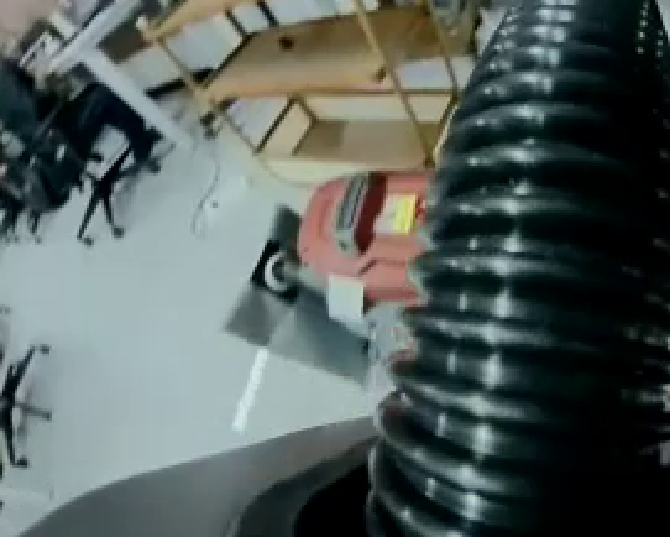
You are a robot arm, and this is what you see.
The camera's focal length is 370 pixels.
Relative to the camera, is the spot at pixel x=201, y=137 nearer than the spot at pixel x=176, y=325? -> no
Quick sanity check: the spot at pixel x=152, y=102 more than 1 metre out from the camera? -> yes
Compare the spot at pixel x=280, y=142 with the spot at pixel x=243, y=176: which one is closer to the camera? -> spot at pixel x=280, y=142
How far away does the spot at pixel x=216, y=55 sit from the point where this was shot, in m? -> 2.0
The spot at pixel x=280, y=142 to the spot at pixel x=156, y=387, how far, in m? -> 1.0
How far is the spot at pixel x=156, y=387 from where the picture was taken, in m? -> 1.4
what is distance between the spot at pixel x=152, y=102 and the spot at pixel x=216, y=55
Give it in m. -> 0.5
